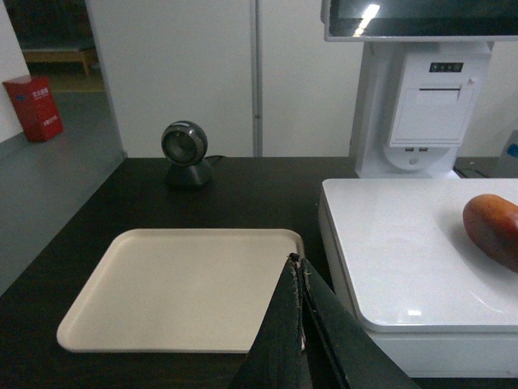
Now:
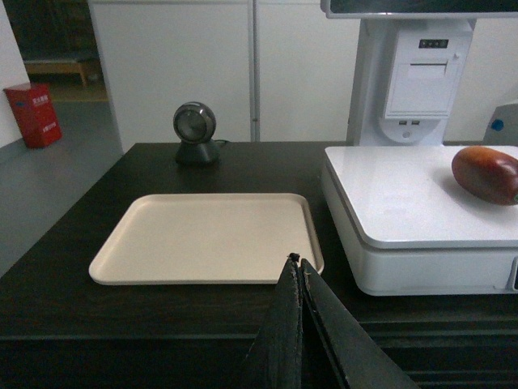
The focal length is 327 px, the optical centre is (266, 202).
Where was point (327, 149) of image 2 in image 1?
[325, 182]
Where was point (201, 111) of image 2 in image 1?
[190, 132]
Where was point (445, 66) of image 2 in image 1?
[459, 91]
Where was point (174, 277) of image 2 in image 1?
[151, 340]
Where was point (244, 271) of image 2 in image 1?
[228, 334]
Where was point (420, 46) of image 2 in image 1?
[431, 70]
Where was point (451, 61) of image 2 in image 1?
[465, 86]
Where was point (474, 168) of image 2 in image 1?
[489, 226]
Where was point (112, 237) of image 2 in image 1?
[88, 287]
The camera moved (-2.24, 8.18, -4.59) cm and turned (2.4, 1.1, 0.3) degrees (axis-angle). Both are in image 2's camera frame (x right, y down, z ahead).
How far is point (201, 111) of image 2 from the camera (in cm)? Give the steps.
Same point in image 1: (190, 132)
Lens distortion: small
Corrected for the turn = (190, 132) rotated by (-2.4, -1.1, -0.3) degrees = (184, 146)
Shift in y = 146 - 111 = 35 px
Pixels from centre = 146 - 202 = -56 px
Depth = (focal length · move down - pixels from centre · move ahead) / shift = (327 · 8.18 - (-56) · (-4.59)) / 35 = (2674.86 - 257.04) / 35 = 2417.82 / 35 = 69.1 cm
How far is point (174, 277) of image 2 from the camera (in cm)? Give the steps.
Same point in image 1: (151, 340)
Lens distortion: small
Corrected for the turn = (151, 340) rotated by (-2.4, -1.1, -0.3) degrees = (142, 358)
Shift in y = 358 - 277 = 81 px
Pixels from centre = 358 - 202 = 156 px
Depth = (focal length · move down - pixels from centre · move ahead) / shift = (327 · 8.18 - 156 · (-4.59)) / 81 = (2674.86 - (-716.04)) / 81 = 3390.9 / 81 = 41.9 cm
